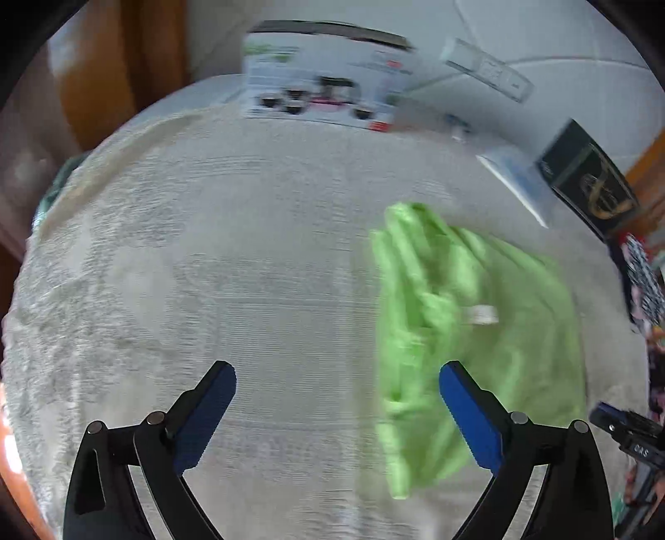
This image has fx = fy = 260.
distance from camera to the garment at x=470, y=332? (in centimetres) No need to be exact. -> Somewhere near 19 centimetres.
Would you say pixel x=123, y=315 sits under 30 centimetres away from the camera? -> yes
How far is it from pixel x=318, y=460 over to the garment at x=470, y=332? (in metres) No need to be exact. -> approx 0.16 metres
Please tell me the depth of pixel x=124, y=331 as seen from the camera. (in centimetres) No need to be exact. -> Maybe 15 centimetres.
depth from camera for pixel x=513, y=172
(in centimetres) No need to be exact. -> Roughly 33 centimetres.
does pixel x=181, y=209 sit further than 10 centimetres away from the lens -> yes
